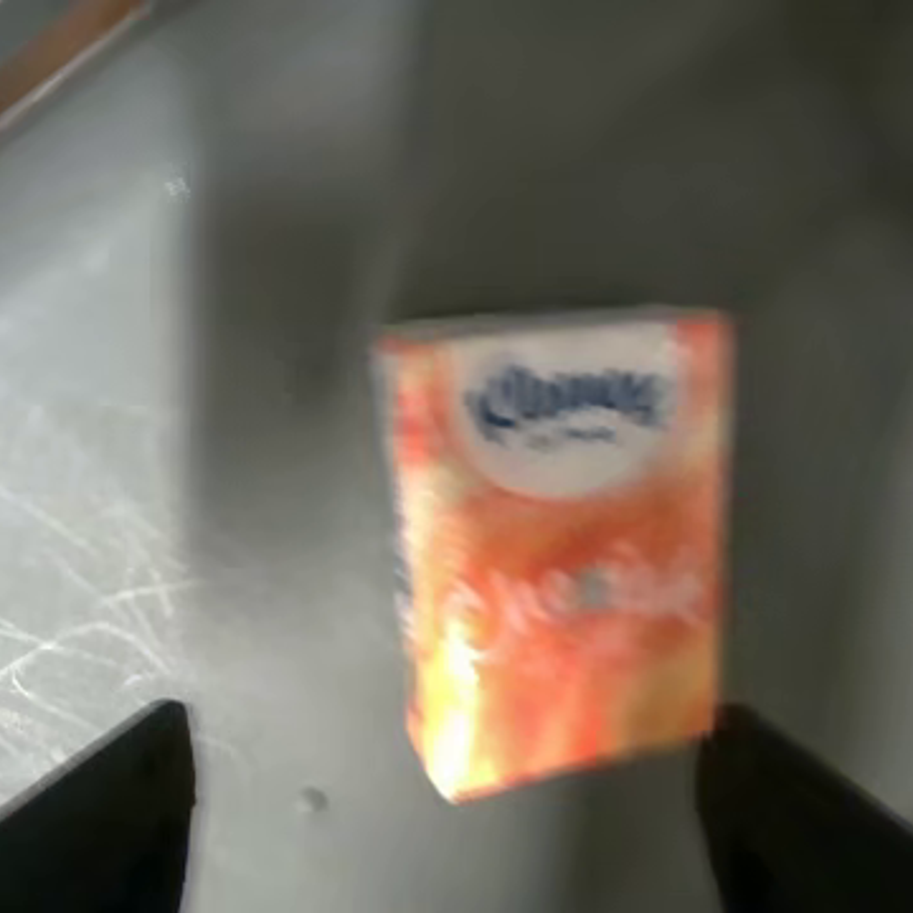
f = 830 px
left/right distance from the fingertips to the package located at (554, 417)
0.7 in to the right
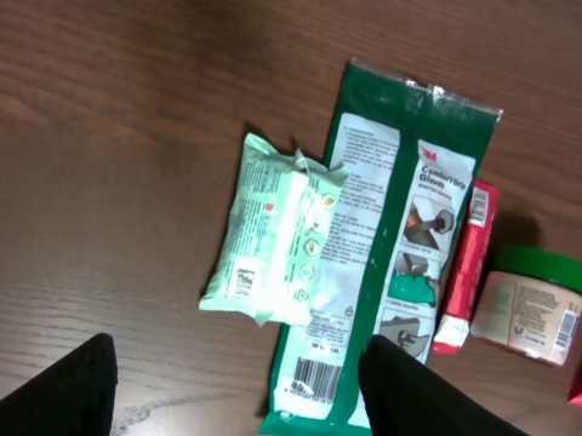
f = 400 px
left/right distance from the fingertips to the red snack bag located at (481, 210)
8.5 in to the right
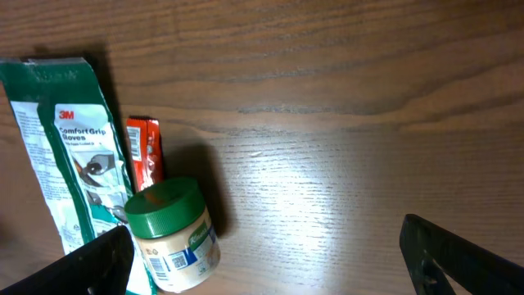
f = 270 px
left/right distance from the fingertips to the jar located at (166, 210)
2.9 in to the left
